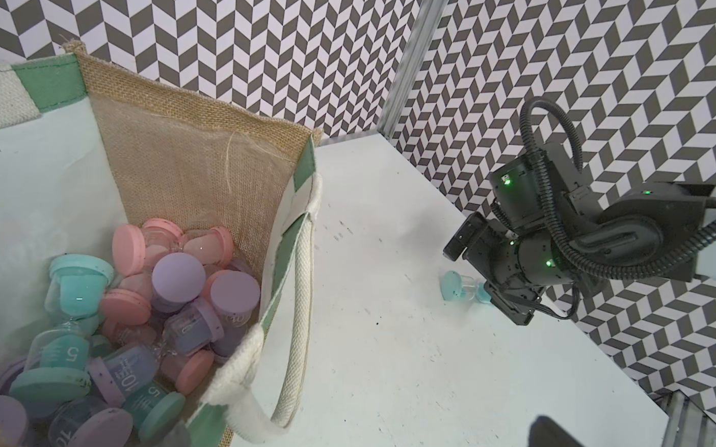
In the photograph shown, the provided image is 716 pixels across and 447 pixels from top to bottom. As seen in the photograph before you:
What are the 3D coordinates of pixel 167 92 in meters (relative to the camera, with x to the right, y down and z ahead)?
(-0.153, -0.098, 0.263)

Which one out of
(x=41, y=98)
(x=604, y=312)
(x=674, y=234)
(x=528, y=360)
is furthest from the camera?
(x=604, y=312)

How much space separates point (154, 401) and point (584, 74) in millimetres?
698

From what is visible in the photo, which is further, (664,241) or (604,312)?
(604,312)

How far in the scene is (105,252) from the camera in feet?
1.087

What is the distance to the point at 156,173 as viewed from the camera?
0.320m

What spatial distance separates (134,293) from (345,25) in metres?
0.518

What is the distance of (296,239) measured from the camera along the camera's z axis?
21.3 cm

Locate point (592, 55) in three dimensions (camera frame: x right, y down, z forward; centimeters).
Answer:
(35.1, -23.8, 54.7)

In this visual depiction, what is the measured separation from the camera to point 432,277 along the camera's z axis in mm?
570

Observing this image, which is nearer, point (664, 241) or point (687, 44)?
point (664, 241)

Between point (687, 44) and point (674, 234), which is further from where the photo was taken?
point (687, 44)

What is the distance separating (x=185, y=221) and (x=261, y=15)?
301 millimetres

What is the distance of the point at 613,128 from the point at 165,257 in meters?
0.639

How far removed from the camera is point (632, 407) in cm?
54.9

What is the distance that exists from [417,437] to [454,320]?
0.178 meters

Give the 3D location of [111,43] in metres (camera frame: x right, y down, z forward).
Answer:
(-0.286, -0.195, 0.375)

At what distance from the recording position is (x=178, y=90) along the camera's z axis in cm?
25.8

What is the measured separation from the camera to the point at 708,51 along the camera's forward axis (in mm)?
465

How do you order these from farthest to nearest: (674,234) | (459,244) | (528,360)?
(528,360), (459,244), (674,234)

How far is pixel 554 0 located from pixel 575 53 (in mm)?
84

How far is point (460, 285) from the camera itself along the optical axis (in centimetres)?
55.5

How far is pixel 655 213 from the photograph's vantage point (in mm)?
264
